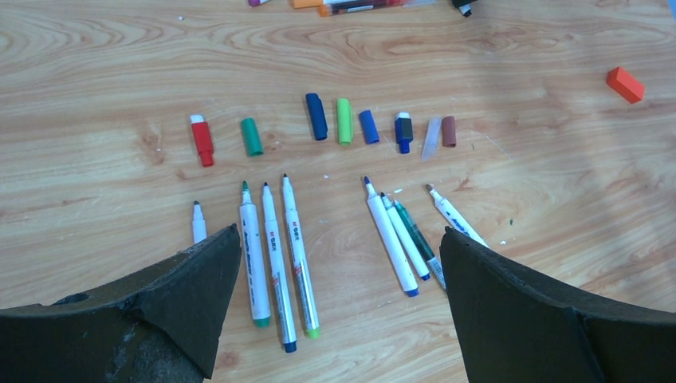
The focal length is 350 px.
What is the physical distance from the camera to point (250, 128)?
0.928 ft

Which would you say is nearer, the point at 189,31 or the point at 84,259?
the point at 84,259

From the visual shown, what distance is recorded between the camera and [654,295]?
0.40 meters

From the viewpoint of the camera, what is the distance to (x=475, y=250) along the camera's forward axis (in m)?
0.12

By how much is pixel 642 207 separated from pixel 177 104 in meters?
0.54

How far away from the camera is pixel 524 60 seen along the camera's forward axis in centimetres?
42.0

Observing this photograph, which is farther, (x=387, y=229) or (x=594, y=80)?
(x=594, y=80)

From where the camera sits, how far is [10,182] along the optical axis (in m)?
0.23

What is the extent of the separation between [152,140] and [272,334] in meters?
0.17

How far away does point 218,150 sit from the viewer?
0.916 ft

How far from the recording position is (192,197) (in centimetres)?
26.5

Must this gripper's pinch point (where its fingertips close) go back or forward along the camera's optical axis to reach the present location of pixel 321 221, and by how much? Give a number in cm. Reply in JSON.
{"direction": "forward", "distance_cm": 14.4}

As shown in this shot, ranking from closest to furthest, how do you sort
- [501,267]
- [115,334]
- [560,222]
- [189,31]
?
[115,334], [501,267], [189,31], [560,222]

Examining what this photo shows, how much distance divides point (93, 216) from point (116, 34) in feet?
0.48

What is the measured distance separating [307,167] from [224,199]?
2.90 inches

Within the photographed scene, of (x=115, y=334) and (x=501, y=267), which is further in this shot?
(x=501, y=267)

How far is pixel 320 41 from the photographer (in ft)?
1.09

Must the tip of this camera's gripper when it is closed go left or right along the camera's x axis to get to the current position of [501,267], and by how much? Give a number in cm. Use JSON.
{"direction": "right", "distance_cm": 4.7}

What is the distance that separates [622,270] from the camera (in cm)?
39.6

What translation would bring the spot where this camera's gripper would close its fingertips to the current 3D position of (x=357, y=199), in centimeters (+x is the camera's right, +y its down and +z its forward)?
(1.3, -1.4, 15.9)

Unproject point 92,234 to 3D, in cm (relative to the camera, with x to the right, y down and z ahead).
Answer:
(-17.6, 2.8, 23.9)

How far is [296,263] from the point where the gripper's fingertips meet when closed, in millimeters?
133

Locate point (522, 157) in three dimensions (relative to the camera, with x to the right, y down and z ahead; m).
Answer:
(0.199, -0.042, 0.384)

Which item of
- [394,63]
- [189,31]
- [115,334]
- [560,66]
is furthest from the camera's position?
[560,66]

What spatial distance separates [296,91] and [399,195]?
13.5cm

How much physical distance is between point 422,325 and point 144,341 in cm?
26.6

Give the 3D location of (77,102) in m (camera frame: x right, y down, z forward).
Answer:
(-0.199, -0.069, 0.254)
